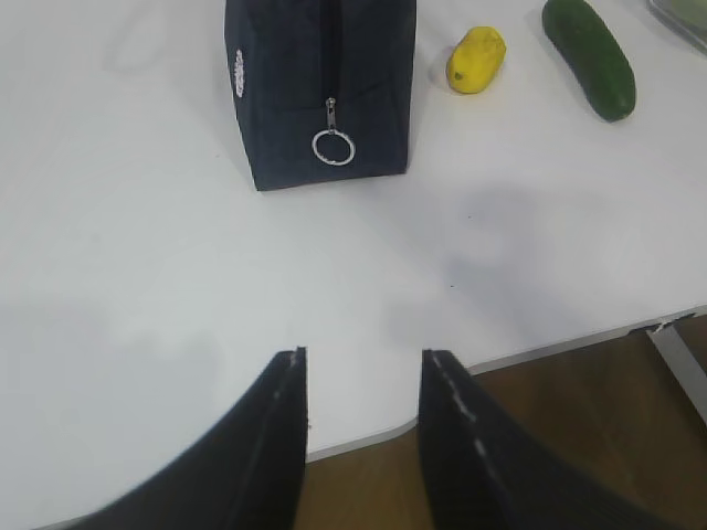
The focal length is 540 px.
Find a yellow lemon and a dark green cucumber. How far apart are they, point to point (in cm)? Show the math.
Yellow lemon: pixel (477, 57), depth ≈ 46.8 cm
Dark green cucumber: pixel (578, 32), depth ≈ 49.6 cm
Gap across the image ≈ 10.2 cm
Depth gap = 49.6 - 46.8 = 2.8 cm
Distance = sqrt(gap across the image^2 + depth gap^2) = sqrt(10.2^2 + 2.8^2) = 10.6 cm
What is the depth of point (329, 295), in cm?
37.8
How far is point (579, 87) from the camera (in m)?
0.49
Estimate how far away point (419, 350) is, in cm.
35.2
